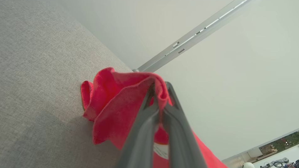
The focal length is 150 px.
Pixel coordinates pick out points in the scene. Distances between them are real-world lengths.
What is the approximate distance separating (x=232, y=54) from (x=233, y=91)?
0.849 feet

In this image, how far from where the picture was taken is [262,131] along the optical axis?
1.14 meters

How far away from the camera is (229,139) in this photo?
3.876ft

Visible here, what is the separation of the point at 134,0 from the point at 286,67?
36.90 inches

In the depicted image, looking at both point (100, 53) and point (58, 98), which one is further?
point (100, 53)

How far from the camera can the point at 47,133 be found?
0.18 m

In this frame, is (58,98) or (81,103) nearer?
(58,98)

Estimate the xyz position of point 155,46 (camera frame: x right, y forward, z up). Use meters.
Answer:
(0.031, 0.746, 0.185)

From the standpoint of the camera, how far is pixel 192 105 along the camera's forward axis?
983 millimetres

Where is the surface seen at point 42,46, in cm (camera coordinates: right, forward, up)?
(-17.0, 24.2, 5.9)

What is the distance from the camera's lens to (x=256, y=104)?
991 mm

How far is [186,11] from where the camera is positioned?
2.119 feet

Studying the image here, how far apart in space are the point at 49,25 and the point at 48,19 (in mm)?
17

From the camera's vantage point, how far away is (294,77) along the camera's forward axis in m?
0.88

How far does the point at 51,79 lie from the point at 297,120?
156.5cm

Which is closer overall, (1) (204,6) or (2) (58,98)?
(2) (58,98)

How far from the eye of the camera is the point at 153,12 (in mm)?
643
